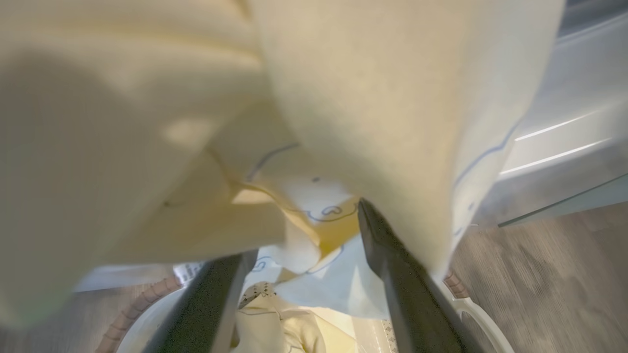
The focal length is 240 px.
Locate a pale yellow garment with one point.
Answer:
(147,122)

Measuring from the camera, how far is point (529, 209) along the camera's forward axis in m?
0.265
